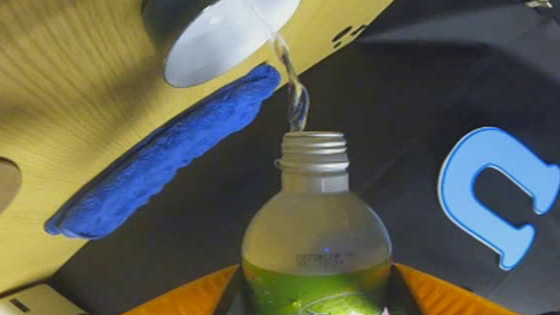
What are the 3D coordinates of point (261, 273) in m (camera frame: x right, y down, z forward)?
(-0.009, 0.053, 0.120)

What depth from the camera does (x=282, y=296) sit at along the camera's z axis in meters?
0.115

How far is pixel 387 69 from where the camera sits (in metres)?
0.506

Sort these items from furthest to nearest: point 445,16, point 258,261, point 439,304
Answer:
point 445,16 → point 258,261 → point 439,304

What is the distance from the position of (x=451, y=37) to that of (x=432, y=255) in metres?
0.452

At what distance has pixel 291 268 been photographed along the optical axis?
0.114 metres

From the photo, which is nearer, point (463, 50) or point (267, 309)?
point (267, 309)

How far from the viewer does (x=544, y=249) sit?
0.441 meters

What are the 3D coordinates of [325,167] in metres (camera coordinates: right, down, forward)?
(0.018, 0.005, 0.125)

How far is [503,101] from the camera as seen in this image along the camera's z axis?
424mm

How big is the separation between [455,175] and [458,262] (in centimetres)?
20.4

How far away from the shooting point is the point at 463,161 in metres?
0.466

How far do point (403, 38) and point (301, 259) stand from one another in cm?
49.8

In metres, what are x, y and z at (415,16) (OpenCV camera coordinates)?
(0.225, -0.274, 0.458)

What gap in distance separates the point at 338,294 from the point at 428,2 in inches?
21.20

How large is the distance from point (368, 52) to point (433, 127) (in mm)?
186

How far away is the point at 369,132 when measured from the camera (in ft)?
1.774

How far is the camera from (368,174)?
1.827 ft

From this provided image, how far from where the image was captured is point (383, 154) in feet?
1.776

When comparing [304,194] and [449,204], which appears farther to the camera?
[449,204]

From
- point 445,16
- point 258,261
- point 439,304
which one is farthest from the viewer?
point 445,16

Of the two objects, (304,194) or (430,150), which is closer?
(304,194)

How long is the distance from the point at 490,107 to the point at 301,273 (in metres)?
0.491
